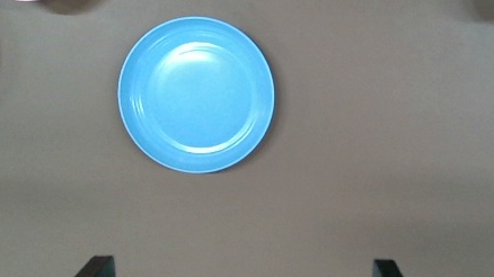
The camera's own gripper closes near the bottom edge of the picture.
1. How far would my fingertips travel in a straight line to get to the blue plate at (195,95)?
42.6 centimeters.
